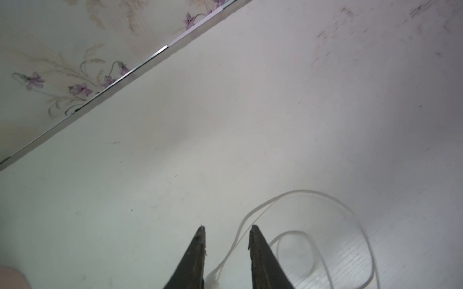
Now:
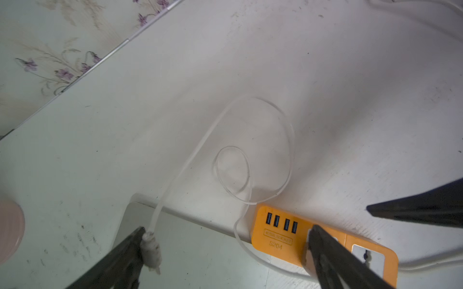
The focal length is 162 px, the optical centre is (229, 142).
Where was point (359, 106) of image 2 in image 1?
out of view
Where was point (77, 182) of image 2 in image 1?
[104, 249]
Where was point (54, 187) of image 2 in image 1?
[71, 253]
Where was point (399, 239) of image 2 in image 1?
out of view
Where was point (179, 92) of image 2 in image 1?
[245, 139]
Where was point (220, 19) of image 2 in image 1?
[302, 38]
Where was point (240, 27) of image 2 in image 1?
[329, 54]
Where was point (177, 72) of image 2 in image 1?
[242, 109]
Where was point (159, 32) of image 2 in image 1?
[215, 46]
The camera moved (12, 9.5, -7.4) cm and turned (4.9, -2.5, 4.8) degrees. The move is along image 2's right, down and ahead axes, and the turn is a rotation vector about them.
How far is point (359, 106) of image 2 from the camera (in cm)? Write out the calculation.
Same point in image 1: out of view, so can't triangulate
Depth by eye ≈ 24.9 cm
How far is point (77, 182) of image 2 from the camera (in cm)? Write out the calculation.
Same point in image 1: (104, 249)
Lens distortion: small, but non-square pixels can throw off triangulation
Depth by eye ≈ 27.5 cm
